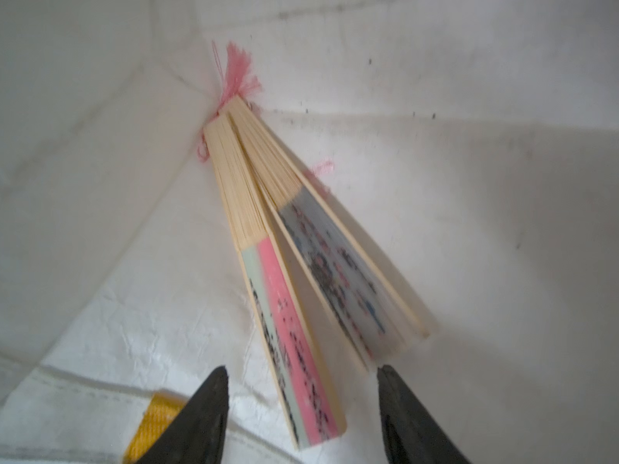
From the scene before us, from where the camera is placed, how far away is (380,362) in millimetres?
181

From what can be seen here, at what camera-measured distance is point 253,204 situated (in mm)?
206

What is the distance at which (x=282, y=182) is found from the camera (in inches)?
8.45

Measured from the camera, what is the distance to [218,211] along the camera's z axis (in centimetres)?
22.4

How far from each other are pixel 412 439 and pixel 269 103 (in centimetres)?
25.5

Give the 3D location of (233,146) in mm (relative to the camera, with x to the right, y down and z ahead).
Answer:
(-68, -71, 230)

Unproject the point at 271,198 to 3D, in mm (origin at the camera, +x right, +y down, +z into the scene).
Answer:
(-31, -26, 212)

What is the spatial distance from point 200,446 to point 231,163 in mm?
194

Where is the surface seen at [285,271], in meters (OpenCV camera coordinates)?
(-0.018, 0.026, 0.186)

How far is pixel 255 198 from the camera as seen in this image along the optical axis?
20.6 cm

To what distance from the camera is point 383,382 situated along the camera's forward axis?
9.0cm

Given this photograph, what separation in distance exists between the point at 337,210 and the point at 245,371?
131mm

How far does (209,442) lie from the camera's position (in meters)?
0.08

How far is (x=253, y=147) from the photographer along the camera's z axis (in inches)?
9.10

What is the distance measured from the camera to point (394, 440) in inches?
3.21
